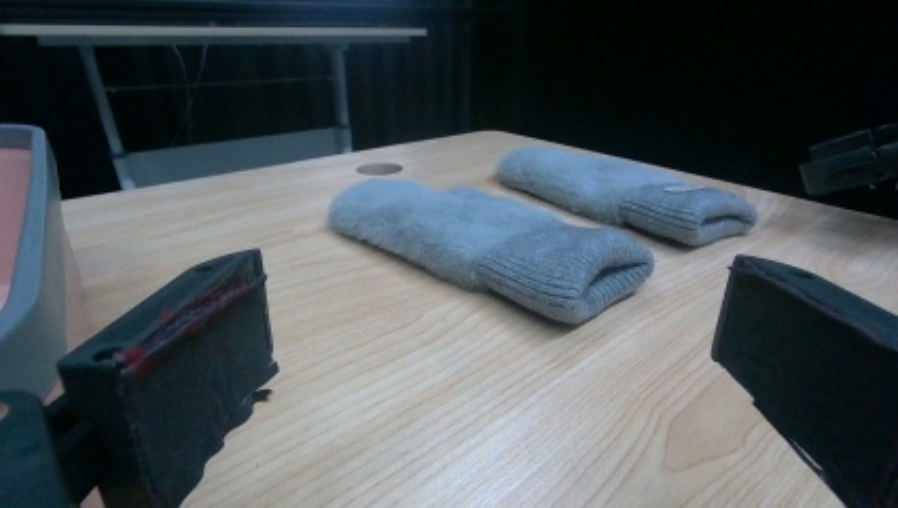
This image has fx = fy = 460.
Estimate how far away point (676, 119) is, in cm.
65.2
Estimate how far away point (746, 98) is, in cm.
57.4
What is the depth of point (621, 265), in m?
0.248
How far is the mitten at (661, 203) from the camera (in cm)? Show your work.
True span ≈ 21.2 cm
Opposite edges: (500, 161), (750, 226)
Span in the image = √((750 − 500)² + (226 − 161)²) = 258 px
Distance from the camera = focal length × true span ÷ span in the image = 460 × 21.2 ÷ 258 = 37.8 cm
